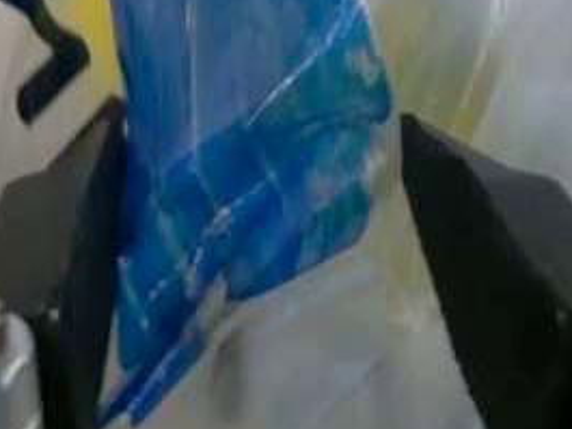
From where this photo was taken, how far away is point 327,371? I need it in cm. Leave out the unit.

21.7

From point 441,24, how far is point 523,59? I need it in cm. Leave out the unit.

2.1

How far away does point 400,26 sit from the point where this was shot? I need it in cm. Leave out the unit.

19.3

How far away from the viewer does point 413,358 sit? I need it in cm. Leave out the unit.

20.4

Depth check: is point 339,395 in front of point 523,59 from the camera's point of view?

No

